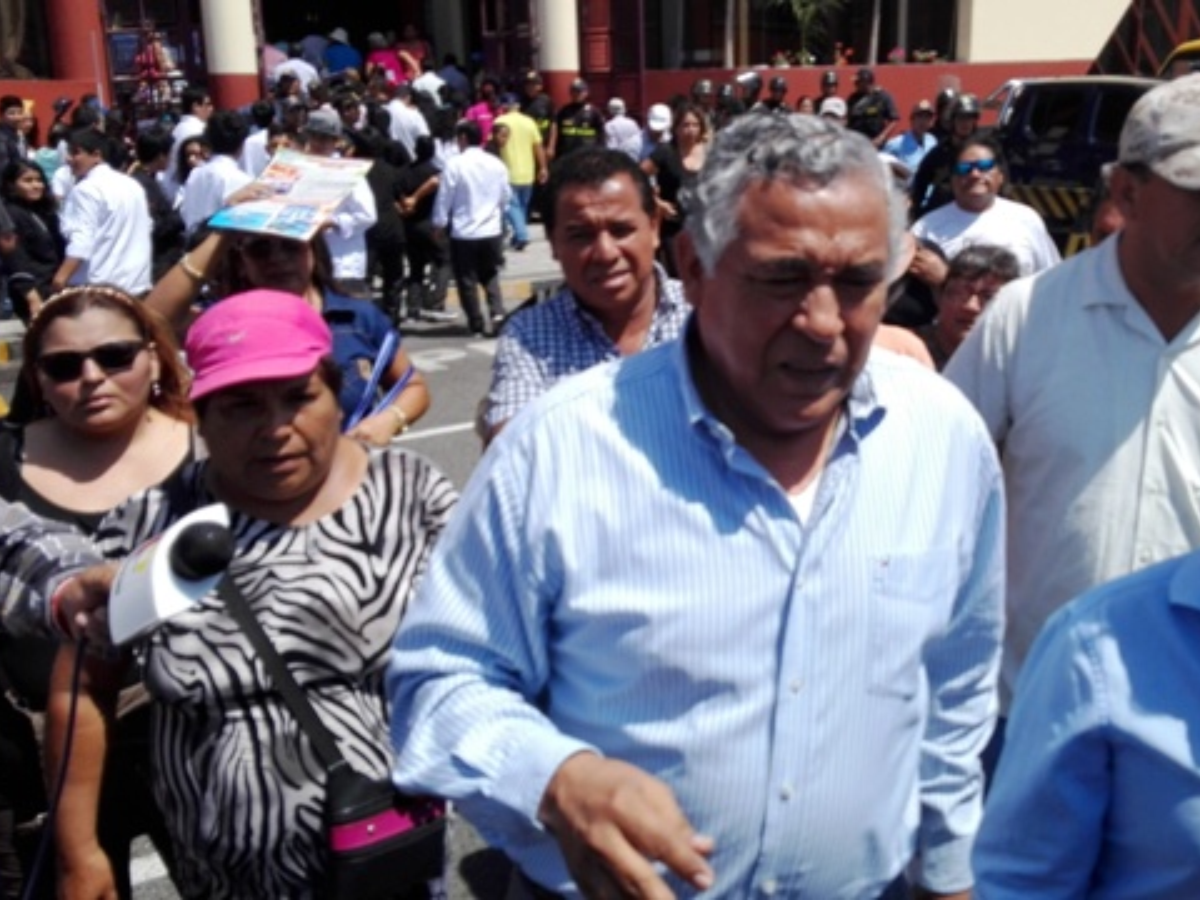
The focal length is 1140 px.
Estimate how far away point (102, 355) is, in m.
1.538
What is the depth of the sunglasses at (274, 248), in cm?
245.8
